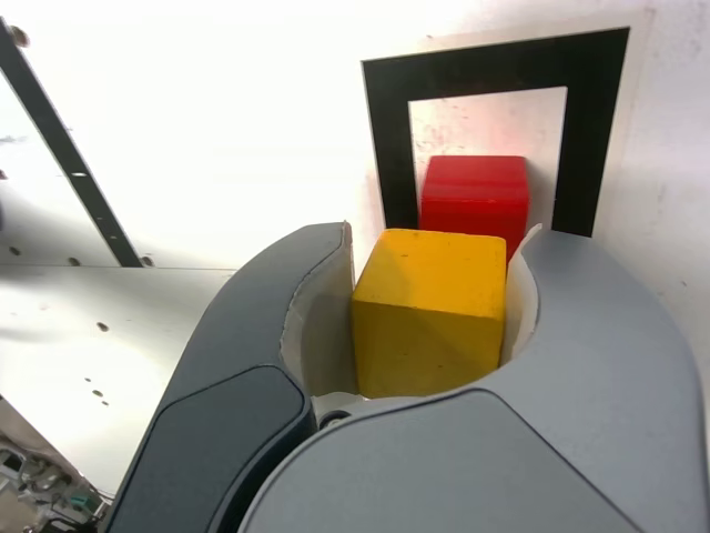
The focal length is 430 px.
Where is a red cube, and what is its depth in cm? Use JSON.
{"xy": [474, 194], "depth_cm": 16.3}
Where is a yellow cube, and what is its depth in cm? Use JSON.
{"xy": [429, 291], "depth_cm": 11.4}
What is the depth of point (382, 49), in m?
0.173
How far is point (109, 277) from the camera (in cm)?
30.6
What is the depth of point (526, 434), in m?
0.056
